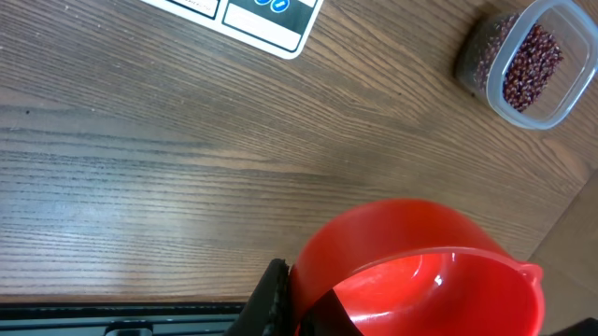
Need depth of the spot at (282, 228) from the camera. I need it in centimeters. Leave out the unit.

37.3

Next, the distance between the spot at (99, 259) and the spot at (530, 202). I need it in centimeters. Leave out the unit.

71.3

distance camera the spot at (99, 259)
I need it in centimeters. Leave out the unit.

30.0

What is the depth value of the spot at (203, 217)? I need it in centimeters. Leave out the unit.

32.4

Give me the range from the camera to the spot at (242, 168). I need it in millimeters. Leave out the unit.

317

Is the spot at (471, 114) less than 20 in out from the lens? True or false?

True.

